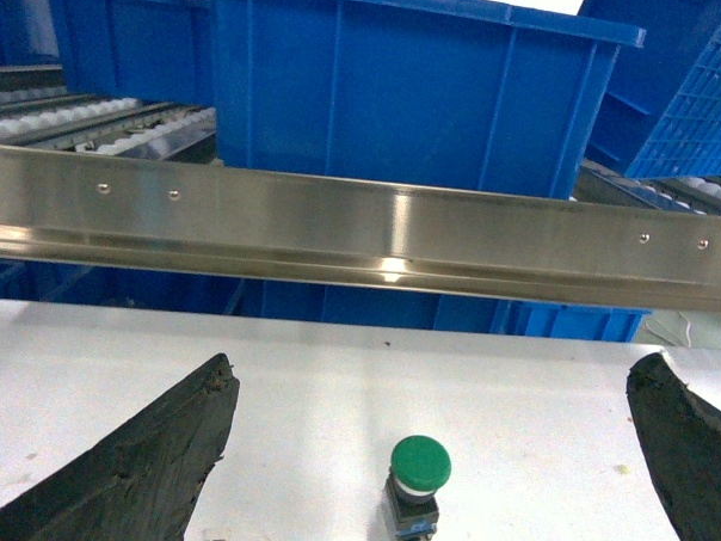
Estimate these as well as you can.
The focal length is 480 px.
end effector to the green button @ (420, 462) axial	0.119 m
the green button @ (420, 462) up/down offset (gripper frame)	0.186 m down
